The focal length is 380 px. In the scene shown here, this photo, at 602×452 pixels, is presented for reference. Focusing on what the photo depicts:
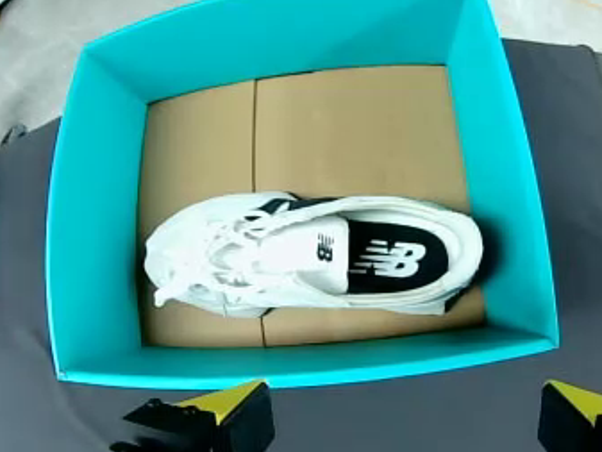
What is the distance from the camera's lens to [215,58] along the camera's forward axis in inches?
13.98

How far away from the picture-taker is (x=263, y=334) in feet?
1.15

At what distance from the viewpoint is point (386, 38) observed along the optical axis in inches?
12.97

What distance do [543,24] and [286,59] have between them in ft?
4.58

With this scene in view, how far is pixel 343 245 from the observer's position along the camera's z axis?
0.848 feet

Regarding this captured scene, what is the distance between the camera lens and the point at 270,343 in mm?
346

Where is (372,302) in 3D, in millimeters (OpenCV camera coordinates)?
(49, 53, 253)

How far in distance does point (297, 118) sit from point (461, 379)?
308mm

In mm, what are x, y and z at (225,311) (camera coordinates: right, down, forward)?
(-68, 73, 320)

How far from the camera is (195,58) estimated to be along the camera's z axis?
1.152ft

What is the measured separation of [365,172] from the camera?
357 millimetres

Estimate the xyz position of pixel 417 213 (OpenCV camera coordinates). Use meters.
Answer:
(0.082, -0.009, 0.257)

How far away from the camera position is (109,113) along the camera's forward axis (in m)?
0.35

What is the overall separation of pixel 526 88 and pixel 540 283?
10.59 inches

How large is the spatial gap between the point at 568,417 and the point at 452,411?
0.28 metres

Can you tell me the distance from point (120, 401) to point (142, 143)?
0.966 feet

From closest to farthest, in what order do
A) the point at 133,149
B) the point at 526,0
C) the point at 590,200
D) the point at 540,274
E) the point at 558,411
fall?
the point at 558,411, the point at 540,274, the point at 590,200, the point at 133,149, the point at 526,0

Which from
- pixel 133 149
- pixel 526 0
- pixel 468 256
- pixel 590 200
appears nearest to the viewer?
pixel 468 256

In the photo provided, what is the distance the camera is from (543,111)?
33.8cm

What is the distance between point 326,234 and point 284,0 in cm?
20.2

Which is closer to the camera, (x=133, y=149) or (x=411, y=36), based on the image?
(x=411, y=36)

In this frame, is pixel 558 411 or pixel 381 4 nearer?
pixel 558 411

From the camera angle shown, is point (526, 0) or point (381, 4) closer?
point (381, 4)
